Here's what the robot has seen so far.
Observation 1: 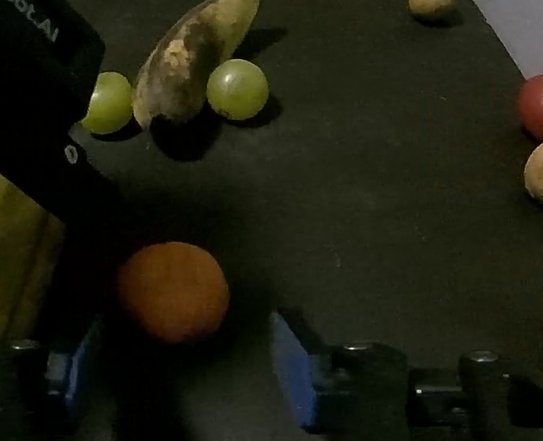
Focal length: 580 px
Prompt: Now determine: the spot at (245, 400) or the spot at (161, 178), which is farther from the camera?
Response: the spot at (161, 178)

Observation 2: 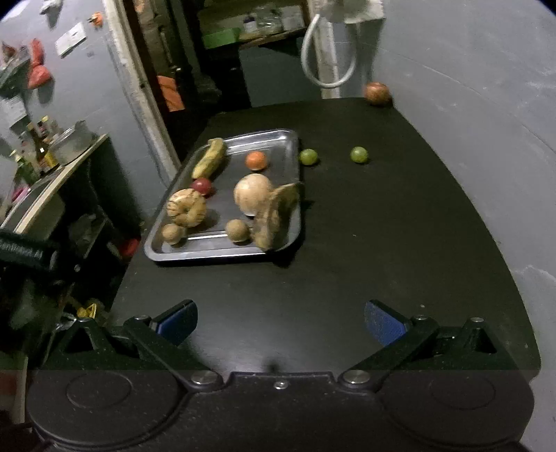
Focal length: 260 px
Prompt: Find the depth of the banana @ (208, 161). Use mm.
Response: 415 millimeters

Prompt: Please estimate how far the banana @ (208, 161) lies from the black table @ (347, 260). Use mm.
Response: 286 millimeters

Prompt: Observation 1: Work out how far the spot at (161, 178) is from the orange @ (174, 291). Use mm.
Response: 77 millimeters

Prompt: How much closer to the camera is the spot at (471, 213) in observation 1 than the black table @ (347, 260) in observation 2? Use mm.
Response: 59 millimeters

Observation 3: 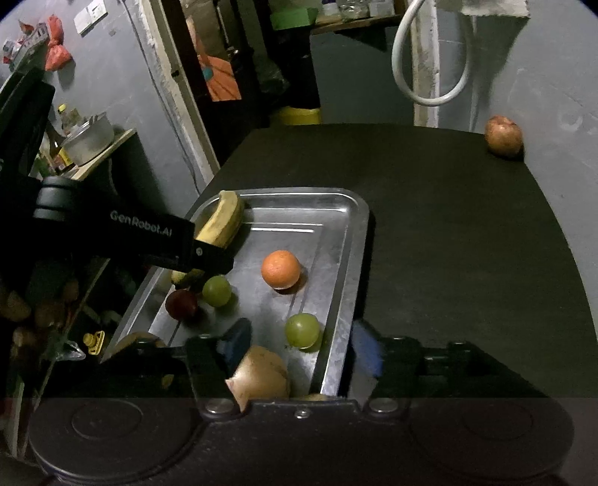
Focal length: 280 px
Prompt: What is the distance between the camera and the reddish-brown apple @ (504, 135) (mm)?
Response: 297 millimeters

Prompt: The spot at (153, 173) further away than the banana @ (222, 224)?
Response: yes

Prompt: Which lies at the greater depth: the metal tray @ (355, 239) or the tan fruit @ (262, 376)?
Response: the metal tray

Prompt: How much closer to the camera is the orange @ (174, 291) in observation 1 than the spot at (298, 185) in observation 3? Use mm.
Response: 192 millimeters

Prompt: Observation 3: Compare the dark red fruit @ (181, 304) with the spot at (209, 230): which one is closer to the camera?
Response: the dark red fruit @ (181, 304)

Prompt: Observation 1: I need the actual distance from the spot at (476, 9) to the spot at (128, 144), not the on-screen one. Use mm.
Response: 224 millimeters

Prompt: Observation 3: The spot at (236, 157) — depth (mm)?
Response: 441 millimeters

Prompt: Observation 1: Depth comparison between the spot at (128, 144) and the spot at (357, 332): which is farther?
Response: the spot at (128, 144)

